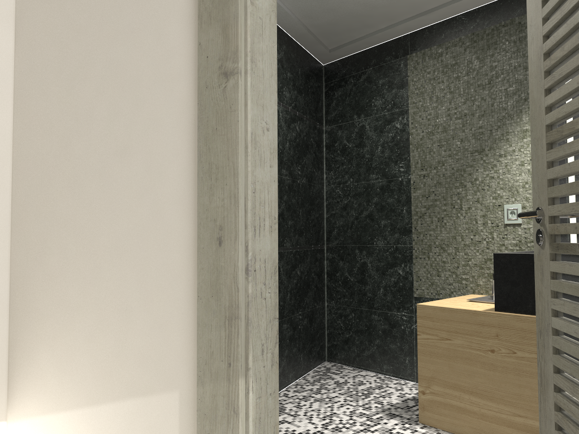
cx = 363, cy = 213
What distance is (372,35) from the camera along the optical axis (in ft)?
13.3

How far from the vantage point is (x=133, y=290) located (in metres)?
1.46

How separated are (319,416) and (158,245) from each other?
2.17 m

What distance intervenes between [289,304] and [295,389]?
0.64m

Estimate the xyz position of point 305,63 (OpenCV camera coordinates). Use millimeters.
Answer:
(-506, -1310, 4320)

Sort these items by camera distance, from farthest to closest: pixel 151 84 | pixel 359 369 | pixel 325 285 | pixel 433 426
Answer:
pixel 325 285, pixel 359 369, pixel 433 426, pixel 151 84

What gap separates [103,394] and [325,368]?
9.78ft

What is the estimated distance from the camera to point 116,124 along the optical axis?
59.8 inches

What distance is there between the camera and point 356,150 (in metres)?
4.39

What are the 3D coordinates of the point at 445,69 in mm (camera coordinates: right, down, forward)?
(621, -1089, 3747)

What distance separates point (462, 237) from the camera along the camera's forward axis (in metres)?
3.61

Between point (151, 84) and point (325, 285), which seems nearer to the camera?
point (151, 84)

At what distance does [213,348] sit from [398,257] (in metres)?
2.82

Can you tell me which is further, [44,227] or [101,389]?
[44,227]

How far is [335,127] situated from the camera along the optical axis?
4.59 meters

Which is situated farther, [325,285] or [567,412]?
[325,285]

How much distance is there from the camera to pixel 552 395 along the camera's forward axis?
1.75 m

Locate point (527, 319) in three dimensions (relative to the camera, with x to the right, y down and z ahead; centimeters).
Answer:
(85, 55, 258)

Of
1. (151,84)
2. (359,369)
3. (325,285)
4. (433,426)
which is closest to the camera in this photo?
(151,84)

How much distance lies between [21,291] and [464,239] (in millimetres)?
2690

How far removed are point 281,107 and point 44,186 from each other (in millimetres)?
2330

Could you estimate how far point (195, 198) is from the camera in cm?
136

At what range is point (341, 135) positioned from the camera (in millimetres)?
4534
